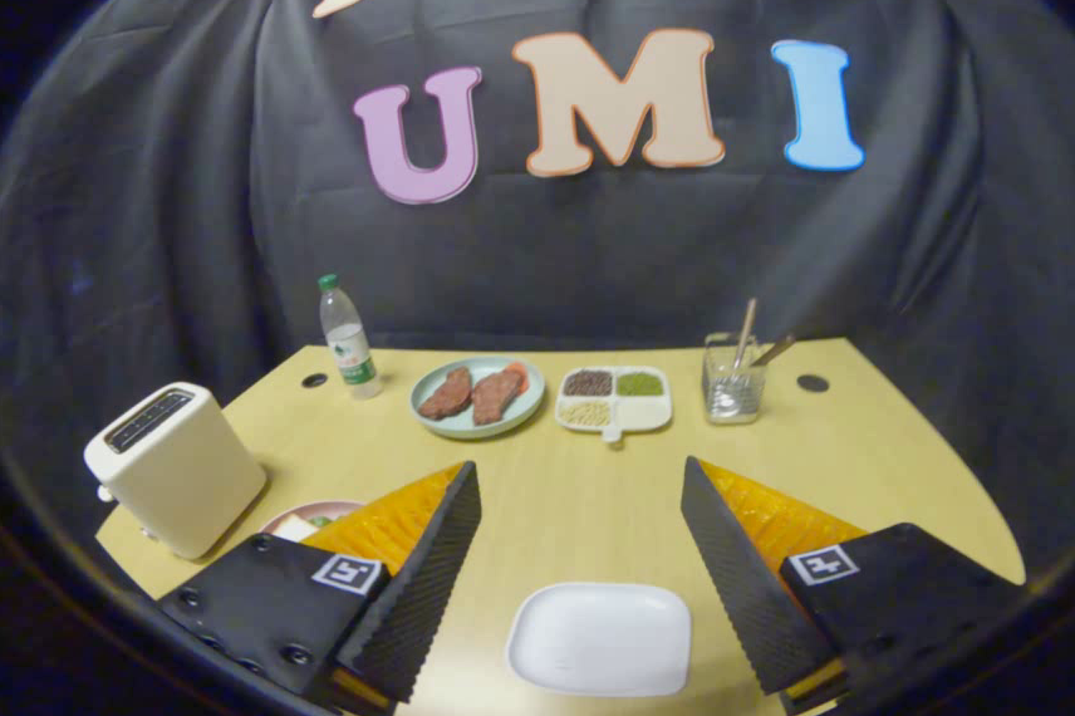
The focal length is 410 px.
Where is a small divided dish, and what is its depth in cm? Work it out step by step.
Pixel: (605, 412)
Endpoints: (555, 404), (671, 404)
Size in the image = 671 − 555 = 116 px
True size ≈ 16.3 cm
Depth = focal length × true size ÷ size in the image = 410 × 16.3 ÷ 116 = 57.6 cm
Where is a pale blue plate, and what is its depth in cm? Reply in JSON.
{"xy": [482, 366], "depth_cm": 67.7}
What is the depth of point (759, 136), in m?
0.595
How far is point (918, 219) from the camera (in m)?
0.599
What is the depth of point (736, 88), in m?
0.562
